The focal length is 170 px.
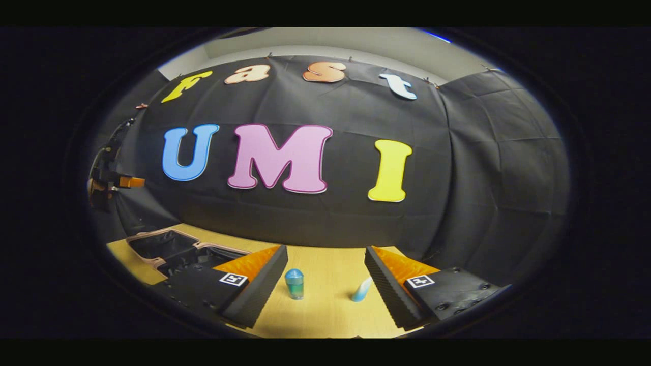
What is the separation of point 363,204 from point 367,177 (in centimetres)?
12.4

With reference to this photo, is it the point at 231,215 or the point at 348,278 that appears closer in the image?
the point at 348,278

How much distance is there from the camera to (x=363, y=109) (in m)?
0.632

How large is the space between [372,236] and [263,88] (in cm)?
91.3

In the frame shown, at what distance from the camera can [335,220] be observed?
641 mm

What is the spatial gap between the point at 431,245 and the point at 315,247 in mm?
671

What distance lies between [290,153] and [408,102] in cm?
69.2

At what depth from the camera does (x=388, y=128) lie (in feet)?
2.122

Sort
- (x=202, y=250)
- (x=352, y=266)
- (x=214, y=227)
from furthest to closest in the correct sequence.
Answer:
(x=214, y=227) → (x=352, y=266) → (x=202, y=250)

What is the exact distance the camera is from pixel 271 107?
57.3cm

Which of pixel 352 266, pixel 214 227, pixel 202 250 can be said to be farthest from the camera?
pixel 214 227

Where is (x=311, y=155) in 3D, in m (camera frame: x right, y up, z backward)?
(-0.056, 0.135, -0.600)

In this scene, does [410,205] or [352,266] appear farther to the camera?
[410,205]

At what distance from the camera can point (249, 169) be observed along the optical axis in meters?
0.577

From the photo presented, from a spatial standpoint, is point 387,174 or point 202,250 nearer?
point 202,250

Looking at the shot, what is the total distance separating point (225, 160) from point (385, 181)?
681 mm

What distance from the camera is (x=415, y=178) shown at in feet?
2.216

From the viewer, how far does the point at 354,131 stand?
0.624m

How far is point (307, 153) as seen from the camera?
1.963ft

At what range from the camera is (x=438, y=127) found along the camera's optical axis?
0.705 m

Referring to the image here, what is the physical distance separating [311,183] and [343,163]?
152mm

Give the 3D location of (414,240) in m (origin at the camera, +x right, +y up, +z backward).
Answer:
(0.464, -0.321, -0.715)

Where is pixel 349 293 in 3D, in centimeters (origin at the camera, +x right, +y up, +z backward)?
(6.8, -35.1, -37.0)
